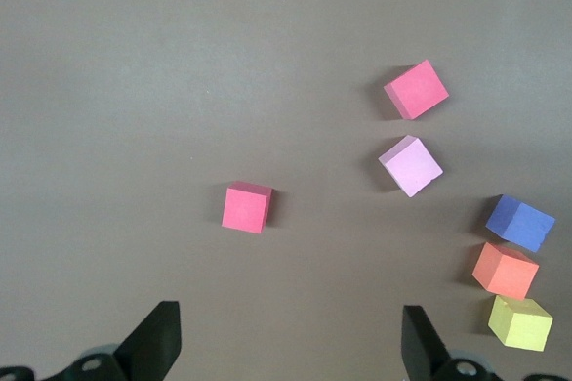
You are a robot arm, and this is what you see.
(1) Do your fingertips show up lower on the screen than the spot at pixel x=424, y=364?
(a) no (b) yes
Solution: (a)
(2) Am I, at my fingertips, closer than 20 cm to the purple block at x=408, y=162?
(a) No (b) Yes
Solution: (a)
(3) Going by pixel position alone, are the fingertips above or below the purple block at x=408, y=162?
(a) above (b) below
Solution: (b)
